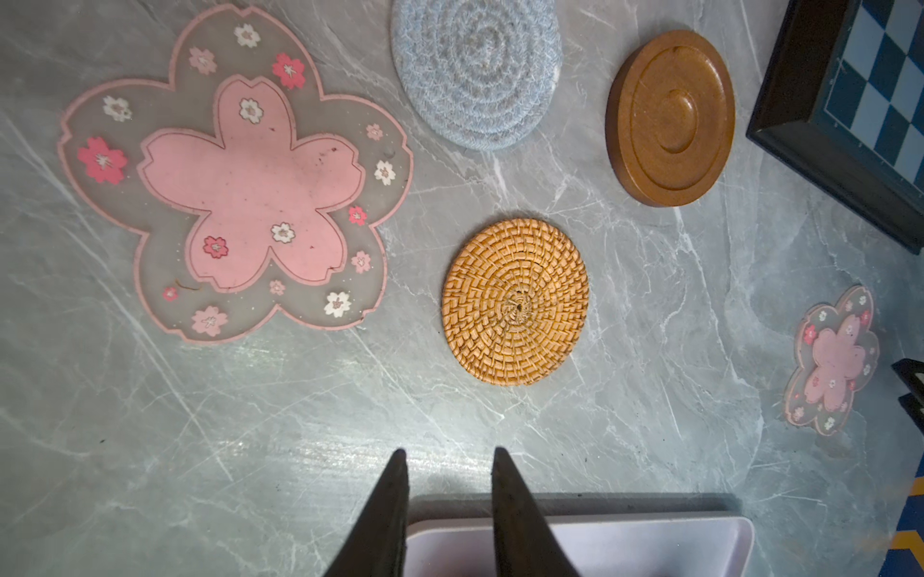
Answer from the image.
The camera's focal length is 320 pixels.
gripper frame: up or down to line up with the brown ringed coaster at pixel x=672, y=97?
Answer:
up
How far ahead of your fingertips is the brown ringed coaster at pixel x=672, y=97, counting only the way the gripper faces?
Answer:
7.7 in
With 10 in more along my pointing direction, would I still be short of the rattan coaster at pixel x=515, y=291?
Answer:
no
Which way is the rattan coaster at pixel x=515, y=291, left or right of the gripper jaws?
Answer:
right
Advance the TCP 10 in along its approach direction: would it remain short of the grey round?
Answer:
no
